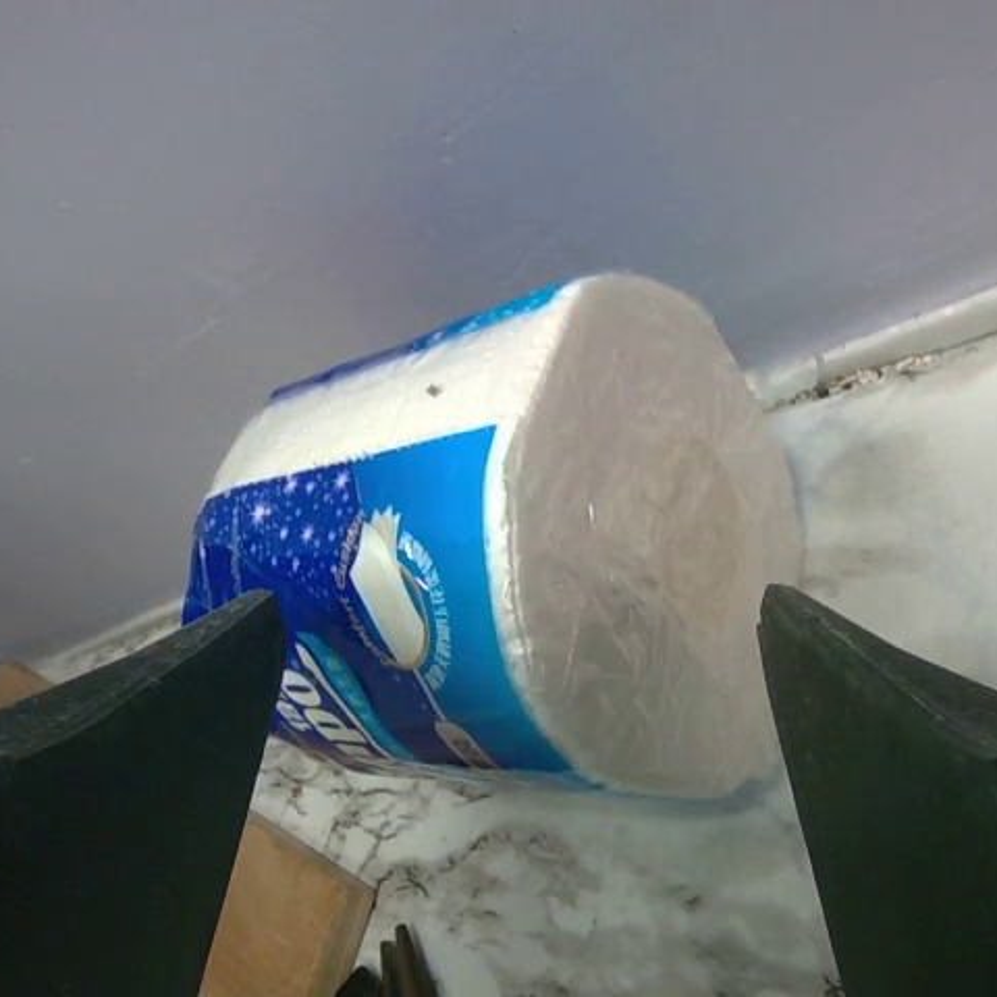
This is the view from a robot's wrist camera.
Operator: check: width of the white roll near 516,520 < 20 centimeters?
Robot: yes
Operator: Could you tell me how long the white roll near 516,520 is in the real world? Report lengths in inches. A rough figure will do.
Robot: approx. 6 inches
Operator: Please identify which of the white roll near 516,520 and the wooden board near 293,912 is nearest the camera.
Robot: the white roll
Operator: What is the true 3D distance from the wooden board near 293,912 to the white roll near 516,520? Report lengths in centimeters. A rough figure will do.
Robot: approx. 20 centimeters
